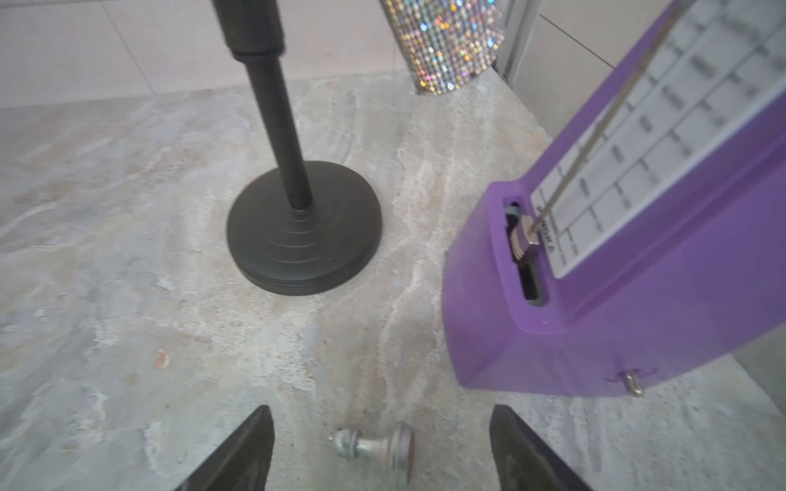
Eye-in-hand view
> Could you work out how far sideways the hand has to go to line up with the purple metronome near (617,264)?
A) left 72 mm B) right 72 mm
B
> Is the black microphone stand near (304,229) inside 300 mm of the manipulator's finger tips?
A) No B) Yes
B
> Which way, up or down in its own camera frame, should the end effector shift to point directly at the small loose metal knob near (374,445)?
A) up B) down
B
> Teleop check — nudging the hand 30 mm forward, would it still be short of the small loose metal knob near (374,445)?
A) No B) Yes
A
